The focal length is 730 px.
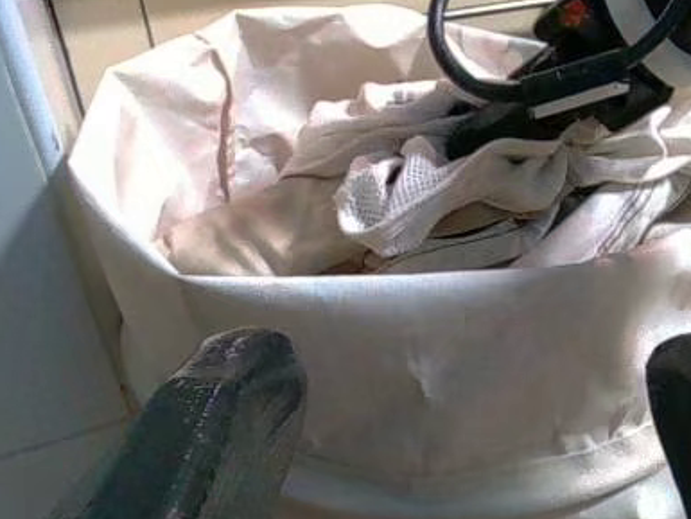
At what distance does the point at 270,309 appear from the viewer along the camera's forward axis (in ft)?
0.824

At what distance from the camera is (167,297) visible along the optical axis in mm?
267

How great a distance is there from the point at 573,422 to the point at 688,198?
0.402 feet

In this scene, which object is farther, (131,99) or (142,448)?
(131,99)

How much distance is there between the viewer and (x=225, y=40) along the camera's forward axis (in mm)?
477

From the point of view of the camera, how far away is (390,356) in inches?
10.19

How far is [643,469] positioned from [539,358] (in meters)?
0.088

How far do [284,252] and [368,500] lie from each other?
0.114 metres

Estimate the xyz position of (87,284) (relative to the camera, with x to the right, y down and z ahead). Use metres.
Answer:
(-0.122, 0.012, 0.361)

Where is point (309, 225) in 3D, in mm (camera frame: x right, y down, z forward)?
(-16, -15, 333)

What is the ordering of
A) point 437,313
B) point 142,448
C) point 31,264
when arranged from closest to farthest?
1. point 142,448
2. point 437,313
3. point 31,264

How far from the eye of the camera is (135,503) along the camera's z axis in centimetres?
6.3

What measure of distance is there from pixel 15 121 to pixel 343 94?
0.243m

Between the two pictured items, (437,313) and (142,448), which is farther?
(437,313)

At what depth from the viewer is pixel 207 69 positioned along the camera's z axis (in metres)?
0.467

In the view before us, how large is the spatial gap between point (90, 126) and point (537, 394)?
23.6 cm

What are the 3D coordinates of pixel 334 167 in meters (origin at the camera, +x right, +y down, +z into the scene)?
(-0.005, -0.043, 0.353)

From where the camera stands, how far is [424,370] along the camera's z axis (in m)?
0.263

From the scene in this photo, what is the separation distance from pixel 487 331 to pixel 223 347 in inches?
7.31

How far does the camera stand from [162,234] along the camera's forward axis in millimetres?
376

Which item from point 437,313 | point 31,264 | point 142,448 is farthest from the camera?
point 31,264

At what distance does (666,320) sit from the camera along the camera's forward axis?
28.5 centimetres
